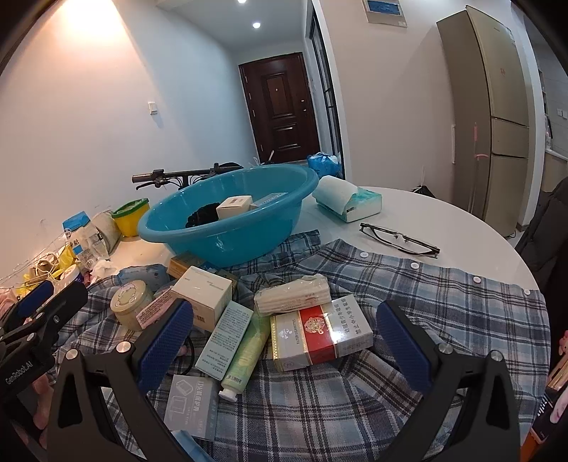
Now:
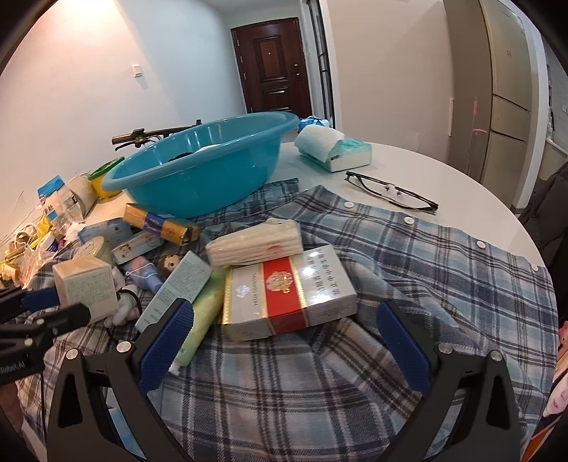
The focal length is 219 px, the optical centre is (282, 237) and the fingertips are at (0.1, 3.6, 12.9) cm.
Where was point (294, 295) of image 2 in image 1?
[327, 335]
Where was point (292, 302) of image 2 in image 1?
[325, 340]
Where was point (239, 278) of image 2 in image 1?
[282, 323]
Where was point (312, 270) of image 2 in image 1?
[339, 315]
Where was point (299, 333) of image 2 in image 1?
[330, 363]
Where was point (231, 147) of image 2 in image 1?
[268, 211]
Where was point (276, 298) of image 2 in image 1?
[313, 338]
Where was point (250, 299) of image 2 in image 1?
[292, 339]
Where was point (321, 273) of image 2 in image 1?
[346, 318]
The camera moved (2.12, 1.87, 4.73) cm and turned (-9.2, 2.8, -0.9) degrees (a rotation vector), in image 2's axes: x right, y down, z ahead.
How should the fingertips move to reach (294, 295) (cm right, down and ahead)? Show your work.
Match in image 1: (327, 335)
Lens distortion: too large to triangulate
Depth by eye ≈ 13.6 cm
Right of the camera = (x − centre x) × depth ÷ focal length = (294 − 282) × 13.6 ÷ 219 = 0.7 cm
Down from the camera = (y − centre y) × depth ÷ focal length = (295 − 237) × 13.6 ÷ 219 = 3.6 cm
Offset = (right, down, depth) − fingertips = (0.7, 3.6, 13.6) − (0.1, 3.6, 12.9) = (0.6, 0.0, 0.7) cm
Would closing now pinch that exact spot? maybe
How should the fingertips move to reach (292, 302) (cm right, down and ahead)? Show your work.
Match in image 1: (325, 340)
Lens distortion: too large to triangulate
Depth by eye ≈ 13.3 cm
Right of the camera ≈ 0.6 cm
Down from the camera ≈ 4.1 cm
Offset = (right, down, depth) − fingertips = (0.6, 4.1, 13.3) − (0.1, 3.6, 12.9) = (0.5, 0.5, 0.4) cm
Would closing now pinch that exact spot? yes
